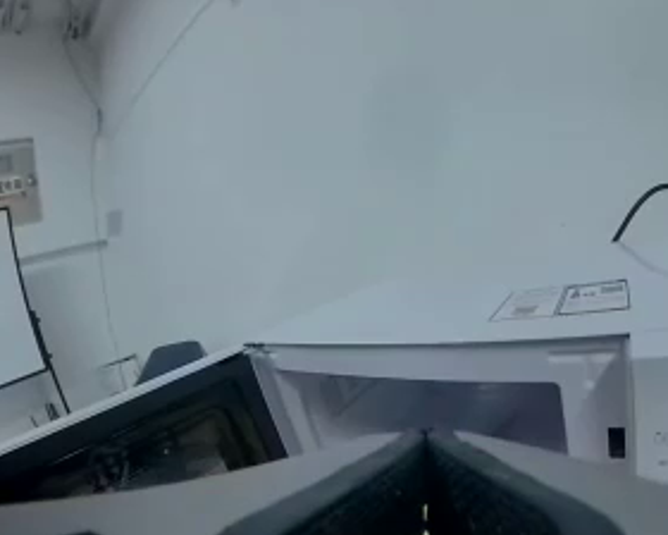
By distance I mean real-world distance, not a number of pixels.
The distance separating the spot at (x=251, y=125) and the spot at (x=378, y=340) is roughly 106 cm.
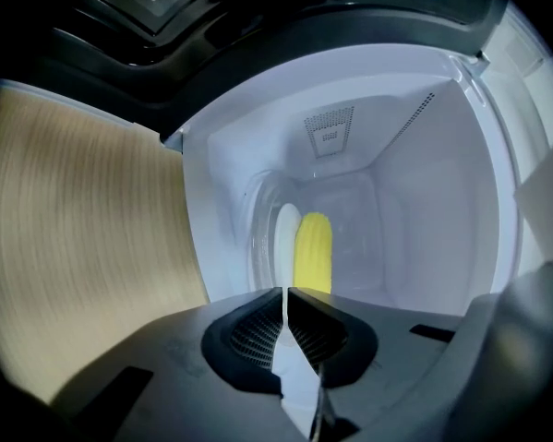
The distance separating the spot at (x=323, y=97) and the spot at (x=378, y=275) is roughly 35 cm.
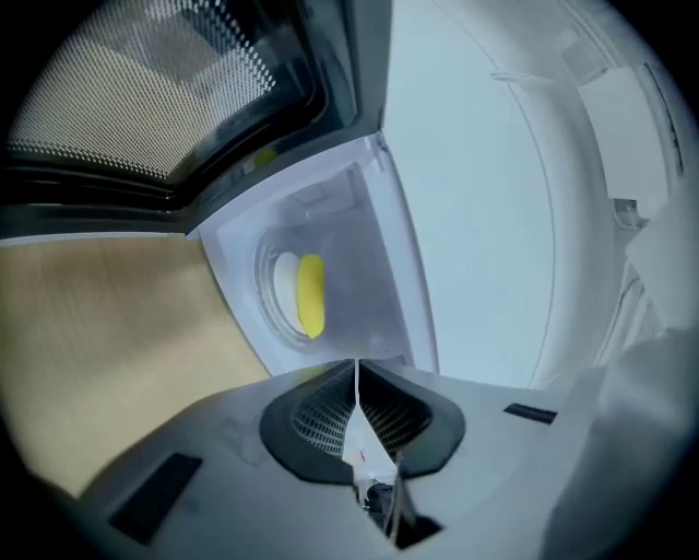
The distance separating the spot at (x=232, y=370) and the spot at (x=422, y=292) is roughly 23 cm.
